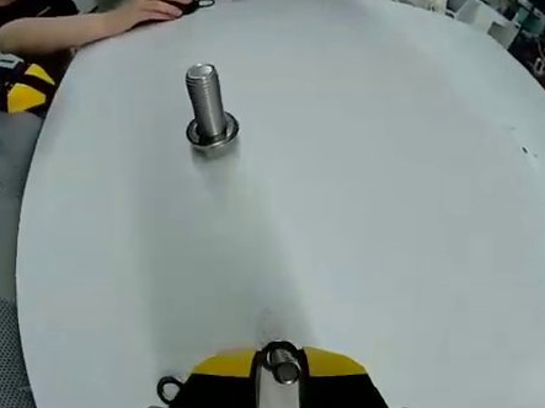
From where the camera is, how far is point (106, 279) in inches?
5.58

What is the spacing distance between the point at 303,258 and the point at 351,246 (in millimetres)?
32

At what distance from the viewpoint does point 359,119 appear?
211 mm

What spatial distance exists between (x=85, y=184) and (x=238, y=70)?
0.181 meters

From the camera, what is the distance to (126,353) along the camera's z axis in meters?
0.120

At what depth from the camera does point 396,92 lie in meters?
0.237

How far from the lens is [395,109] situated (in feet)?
0.728

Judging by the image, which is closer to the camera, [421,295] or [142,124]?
[421,295]

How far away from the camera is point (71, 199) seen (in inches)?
6.70

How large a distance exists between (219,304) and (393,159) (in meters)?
0.167

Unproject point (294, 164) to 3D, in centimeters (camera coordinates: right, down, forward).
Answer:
(1.6, -2.9, 18.5)

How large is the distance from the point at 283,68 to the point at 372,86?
0.093 metres

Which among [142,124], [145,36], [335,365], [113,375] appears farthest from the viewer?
[145,36]

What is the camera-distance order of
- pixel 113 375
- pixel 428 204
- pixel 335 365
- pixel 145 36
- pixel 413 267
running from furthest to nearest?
pixel 145 36
pixel 428 204
pixel 413 267
pixel 113 375
pixel 335 365

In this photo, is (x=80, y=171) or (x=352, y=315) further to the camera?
(x=80, y=171)

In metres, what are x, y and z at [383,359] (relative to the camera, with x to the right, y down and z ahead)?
(0.067, 0.090, 0.123)

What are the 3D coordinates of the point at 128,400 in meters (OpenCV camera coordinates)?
(-0.088, 0.116, 0.106)

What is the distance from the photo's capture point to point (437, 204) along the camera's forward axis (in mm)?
174

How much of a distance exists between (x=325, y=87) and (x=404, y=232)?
0.502ft

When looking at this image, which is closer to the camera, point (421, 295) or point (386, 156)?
point (421, 295)

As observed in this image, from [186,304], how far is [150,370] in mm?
48

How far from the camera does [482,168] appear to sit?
0.197 meters

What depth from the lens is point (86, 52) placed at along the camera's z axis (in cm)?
31.4
